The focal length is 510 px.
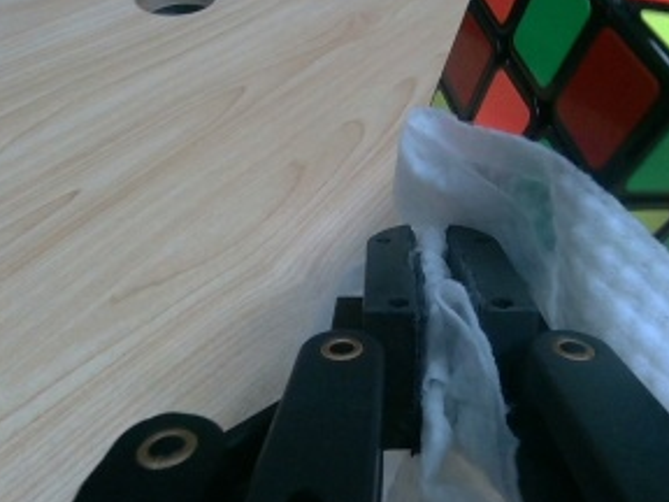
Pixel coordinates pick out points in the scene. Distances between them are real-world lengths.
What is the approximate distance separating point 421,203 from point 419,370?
0.040 metres

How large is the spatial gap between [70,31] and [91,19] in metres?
0.015

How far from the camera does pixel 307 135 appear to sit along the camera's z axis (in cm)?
24.8

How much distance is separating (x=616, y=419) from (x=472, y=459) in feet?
0.085

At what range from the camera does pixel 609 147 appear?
2.63 inches

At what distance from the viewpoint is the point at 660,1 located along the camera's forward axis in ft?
0.213

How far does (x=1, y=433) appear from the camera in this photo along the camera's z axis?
162 millimetres

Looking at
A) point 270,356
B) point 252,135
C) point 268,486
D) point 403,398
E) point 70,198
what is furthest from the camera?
point 252,135

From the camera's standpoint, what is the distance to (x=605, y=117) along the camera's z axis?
6.7 centimetres

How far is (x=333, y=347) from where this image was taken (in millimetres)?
76

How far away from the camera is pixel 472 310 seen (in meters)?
0.082

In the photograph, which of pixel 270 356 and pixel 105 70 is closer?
pixel 270 356

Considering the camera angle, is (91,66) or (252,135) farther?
(91,66)

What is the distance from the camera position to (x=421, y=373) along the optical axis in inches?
3.28

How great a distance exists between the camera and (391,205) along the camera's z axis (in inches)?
8.65

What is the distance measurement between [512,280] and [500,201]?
15mm

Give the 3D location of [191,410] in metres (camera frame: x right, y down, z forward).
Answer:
(-0.045, 0.051, 0.165)

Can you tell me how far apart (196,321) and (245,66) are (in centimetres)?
16.1

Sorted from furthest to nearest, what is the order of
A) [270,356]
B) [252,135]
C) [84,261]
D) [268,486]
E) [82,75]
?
[82,75], [252,135], [84,261], [270,356], [268,486]

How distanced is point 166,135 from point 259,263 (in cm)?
9.1

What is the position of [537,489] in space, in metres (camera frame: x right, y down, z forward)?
(0.028, 0.033, 0.067)

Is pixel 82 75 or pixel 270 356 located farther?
pixel 82 75

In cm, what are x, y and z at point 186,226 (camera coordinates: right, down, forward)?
(-6.0, -1.0, 21.3)
